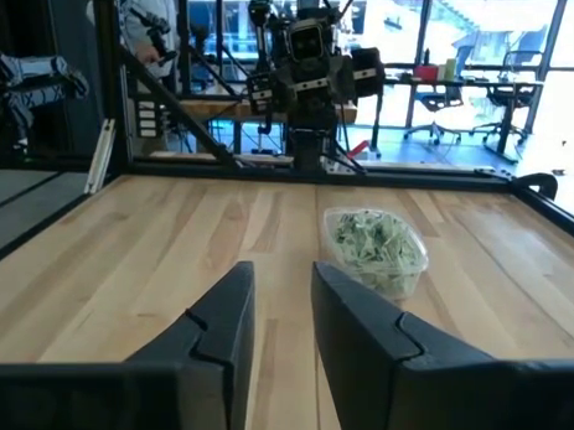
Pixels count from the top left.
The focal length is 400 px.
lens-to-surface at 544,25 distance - 3.95m
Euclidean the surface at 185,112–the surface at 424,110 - 4.01m
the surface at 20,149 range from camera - 0.78m
